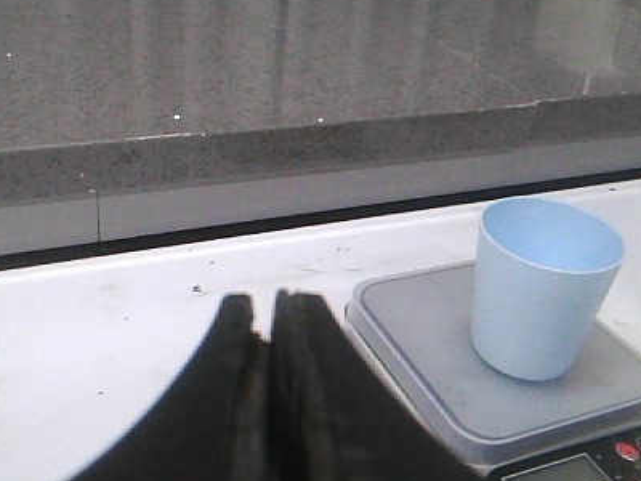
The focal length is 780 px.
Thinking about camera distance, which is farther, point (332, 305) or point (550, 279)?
point (332, 305)

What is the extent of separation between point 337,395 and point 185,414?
17mm

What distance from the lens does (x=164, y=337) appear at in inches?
20.24

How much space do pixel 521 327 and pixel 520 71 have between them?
1.253ft

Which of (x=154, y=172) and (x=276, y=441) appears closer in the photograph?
(x=276, y=441)

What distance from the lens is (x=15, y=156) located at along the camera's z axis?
517 mm

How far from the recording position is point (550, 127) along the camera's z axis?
0.696 meters

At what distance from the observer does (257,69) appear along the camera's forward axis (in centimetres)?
68.5

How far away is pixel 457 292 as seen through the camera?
524 millimetres

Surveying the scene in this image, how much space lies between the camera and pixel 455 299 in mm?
517

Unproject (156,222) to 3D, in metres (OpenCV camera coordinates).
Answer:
(-0.126, -0.014, 0.597)

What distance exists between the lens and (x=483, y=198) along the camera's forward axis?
2.384 feet

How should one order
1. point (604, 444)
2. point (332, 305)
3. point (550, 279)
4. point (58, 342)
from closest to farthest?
point (550, 279) < point (604, 444) < point (58, 342) < point (332, 305)

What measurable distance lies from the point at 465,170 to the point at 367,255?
0.453ft

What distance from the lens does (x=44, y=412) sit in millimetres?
449

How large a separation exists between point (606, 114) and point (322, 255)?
0.300 m

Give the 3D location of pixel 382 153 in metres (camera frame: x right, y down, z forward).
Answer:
(0.050, -0.071, 0.637)

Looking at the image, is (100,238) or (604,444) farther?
(100,238)

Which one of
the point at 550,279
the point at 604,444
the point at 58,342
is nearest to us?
the point at 550,279

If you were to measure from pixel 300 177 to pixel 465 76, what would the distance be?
0.204 m

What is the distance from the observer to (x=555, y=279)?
1.330 feet

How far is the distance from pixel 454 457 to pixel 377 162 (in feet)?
1.887

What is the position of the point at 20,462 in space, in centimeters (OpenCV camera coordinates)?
(-15.8, 11.6, 41.9)
